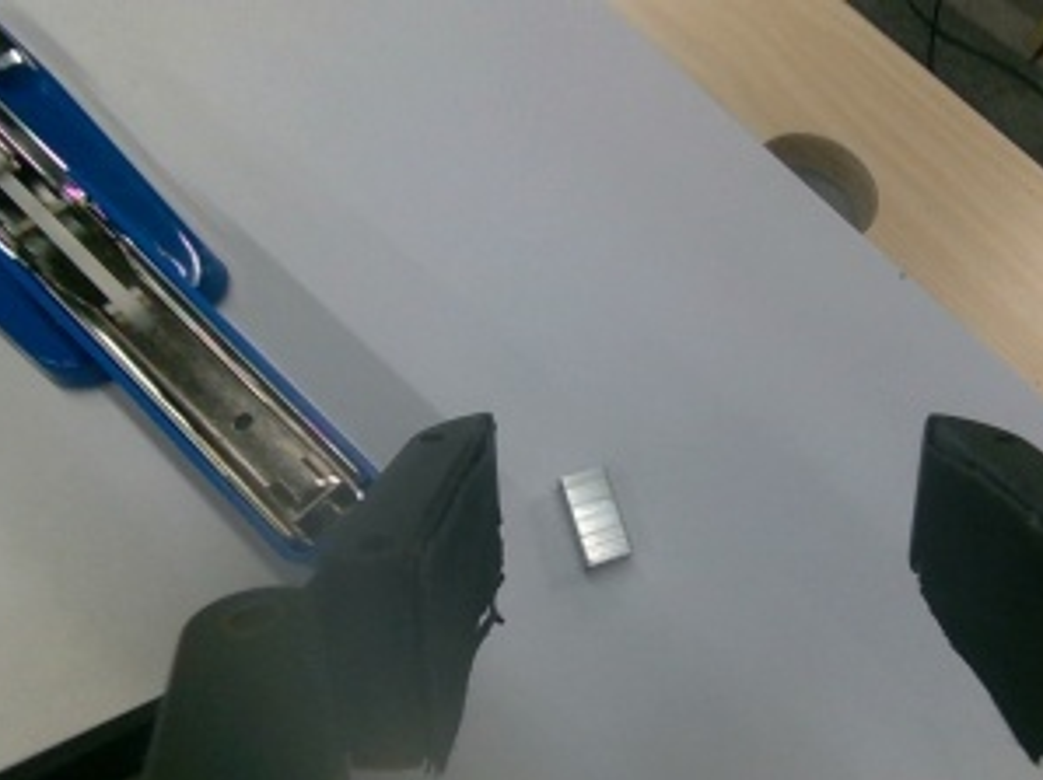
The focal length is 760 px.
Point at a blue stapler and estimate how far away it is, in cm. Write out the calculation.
Position in the image: (36, 218)
Edges: (29, 355), (172, 211)
Span in the image = √((172 − 29)² + (355 − 211)²) = 203 px
True span ≈ 5.0 cm
Distance from the camera = focal length × true span / span in the image = 760 × 5.0 / 203 = 18.7 cm
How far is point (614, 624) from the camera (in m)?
0.192
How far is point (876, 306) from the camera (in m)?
0.237
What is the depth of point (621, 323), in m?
0.221
